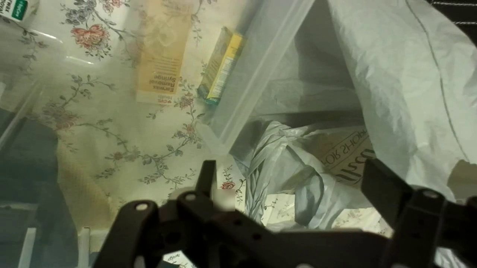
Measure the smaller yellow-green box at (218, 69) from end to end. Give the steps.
Physical size: about 10.4 cm
Edge pixels: (206, 102), (234, 32)
Size in the image = sqrt((234 - 206)^2 + (102 - 32)^2) = 75 px
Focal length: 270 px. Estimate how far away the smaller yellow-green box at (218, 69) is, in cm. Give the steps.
Depth = focal length * physical size / size in the image = 270 * 10.4 / 75 = 37.4 cm
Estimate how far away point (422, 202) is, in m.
0.109
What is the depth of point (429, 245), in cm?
8.0
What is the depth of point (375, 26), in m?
0.234
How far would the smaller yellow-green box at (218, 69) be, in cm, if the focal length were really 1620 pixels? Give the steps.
Depth = focal length * physical size / size in the image = 1620 * 10.4 / 75 = 224.6 cm
